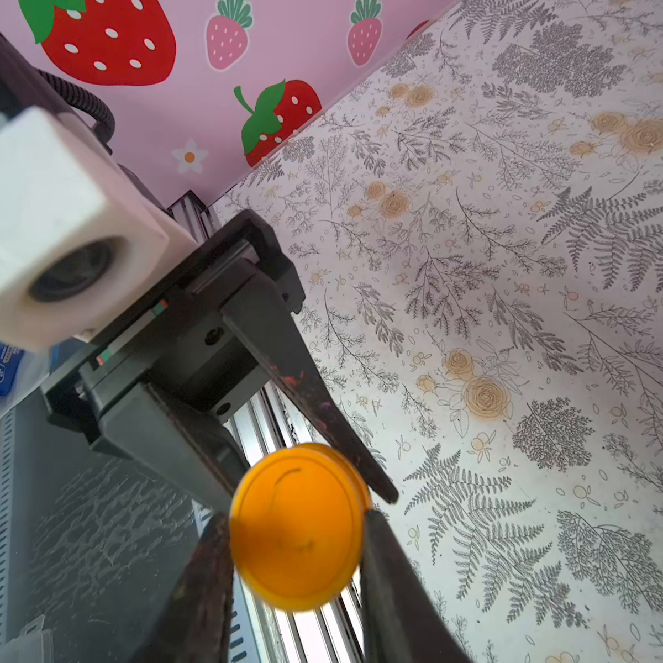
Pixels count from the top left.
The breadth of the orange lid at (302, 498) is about 3.2 centimeters.
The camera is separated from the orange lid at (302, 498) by 8.9 centimeters.
